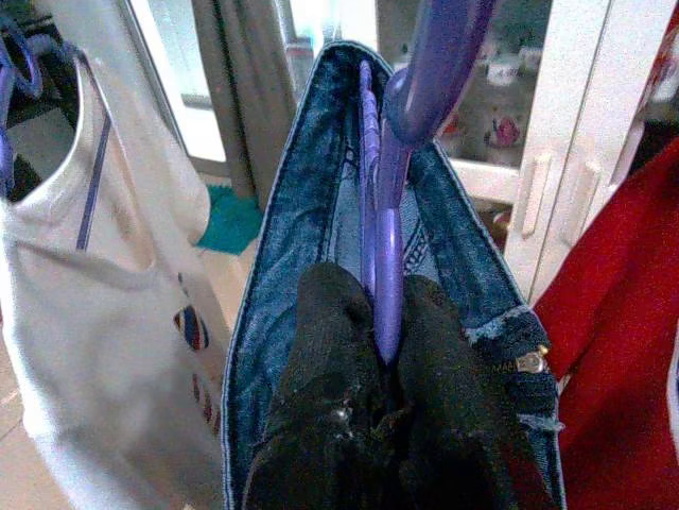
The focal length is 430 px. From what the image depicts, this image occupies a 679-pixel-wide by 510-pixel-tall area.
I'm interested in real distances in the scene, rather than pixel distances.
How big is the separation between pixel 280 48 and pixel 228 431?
116.4cm

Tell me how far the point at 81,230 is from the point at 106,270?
0.117 ft

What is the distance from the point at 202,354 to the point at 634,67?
610mm

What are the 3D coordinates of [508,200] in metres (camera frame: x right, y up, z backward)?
(0.298, 0.090, -0.742)

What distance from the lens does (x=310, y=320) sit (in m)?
0.07

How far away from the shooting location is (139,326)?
12.84 inches

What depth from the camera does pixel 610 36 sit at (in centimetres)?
51.8

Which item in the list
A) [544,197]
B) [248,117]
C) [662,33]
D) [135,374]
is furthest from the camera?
[248,117]

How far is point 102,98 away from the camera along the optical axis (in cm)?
36.6

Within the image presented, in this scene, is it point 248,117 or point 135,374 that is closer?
point 135,374

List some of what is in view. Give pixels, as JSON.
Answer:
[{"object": "purple plastic hanger", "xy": [384, 223]}]

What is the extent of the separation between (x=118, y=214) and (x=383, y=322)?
0.34 m

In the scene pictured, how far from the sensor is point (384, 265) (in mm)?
78

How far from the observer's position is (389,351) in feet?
0.24

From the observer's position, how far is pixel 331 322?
7.1 centimetres

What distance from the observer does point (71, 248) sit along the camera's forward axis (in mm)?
290

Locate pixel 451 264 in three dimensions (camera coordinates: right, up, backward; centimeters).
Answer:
(4.0, -0.4, -15.0)
